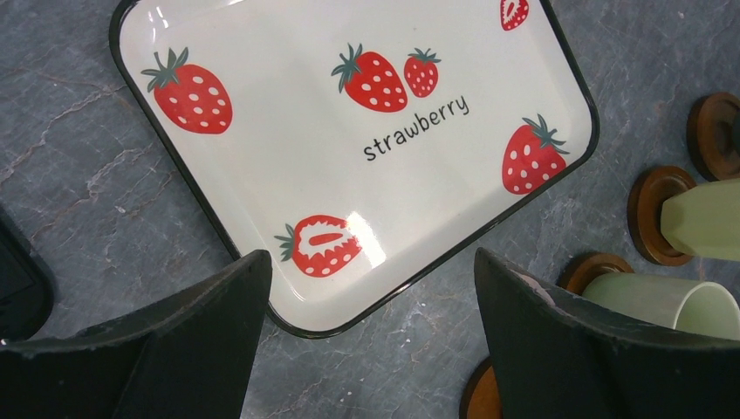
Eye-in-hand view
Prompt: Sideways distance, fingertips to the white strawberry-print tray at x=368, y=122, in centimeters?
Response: left by 0.3 cm

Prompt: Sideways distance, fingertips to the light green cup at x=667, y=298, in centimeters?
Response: right by 22.5 cm

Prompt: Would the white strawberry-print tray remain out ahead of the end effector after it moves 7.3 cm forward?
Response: yes

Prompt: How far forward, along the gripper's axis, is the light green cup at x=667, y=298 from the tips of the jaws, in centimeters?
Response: 4.7 cm

